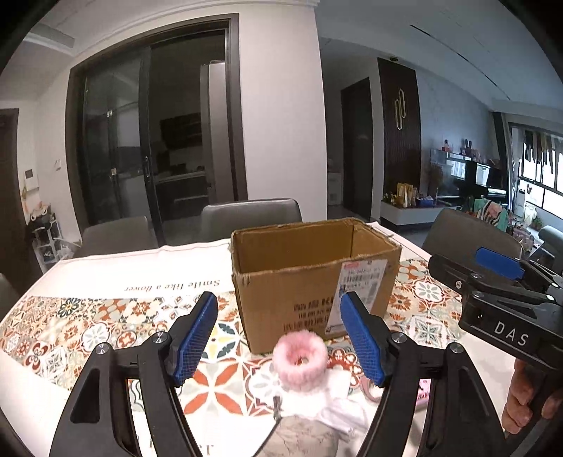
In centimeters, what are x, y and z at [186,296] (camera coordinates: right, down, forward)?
(-20.3, 12.6, 43.4)

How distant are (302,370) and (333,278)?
11.7cm

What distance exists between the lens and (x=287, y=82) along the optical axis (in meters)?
1.199

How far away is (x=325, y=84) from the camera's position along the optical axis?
294.9 cm

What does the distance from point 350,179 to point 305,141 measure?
7.143 ft

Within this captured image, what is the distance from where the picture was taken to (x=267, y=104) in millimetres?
1244

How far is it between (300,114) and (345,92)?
229.9cm

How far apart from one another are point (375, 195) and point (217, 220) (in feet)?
8.192

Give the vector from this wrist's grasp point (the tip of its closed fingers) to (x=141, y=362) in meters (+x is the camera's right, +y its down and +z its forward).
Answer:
(-0.050, 0.010, -0.073)

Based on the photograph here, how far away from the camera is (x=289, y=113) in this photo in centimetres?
129.1

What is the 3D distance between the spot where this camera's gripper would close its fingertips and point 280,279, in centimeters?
11.1

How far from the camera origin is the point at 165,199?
2.991 m

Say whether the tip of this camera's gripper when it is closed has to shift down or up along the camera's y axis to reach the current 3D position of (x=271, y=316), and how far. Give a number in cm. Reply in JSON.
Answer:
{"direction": "down", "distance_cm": 6.3}

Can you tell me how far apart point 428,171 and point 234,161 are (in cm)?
264.1

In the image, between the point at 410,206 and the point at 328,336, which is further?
the point at 410,206

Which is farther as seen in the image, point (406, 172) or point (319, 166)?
point (406, 172)

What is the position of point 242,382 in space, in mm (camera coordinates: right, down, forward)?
(-50, 197, 248)

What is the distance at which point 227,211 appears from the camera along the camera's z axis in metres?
0.744

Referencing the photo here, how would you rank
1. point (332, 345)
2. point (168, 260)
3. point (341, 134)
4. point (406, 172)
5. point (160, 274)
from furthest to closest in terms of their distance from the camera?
point (341, 134) > point (406, 172) > point (168, 260) > point (160, 274) > point (332, 345)

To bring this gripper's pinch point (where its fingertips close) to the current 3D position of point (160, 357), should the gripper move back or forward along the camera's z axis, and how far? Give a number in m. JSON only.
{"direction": "back", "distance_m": 0.068}

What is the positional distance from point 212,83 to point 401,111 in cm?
216.1

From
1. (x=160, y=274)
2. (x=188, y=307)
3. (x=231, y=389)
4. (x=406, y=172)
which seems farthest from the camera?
(x=406, y=172)

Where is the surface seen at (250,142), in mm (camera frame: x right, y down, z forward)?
(-193, -646, 1332)

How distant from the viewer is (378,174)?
2.492 m

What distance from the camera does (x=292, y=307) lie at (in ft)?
0.859

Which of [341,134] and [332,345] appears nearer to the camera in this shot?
[332,345]

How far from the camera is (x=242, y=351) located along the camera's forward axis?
0.303 m
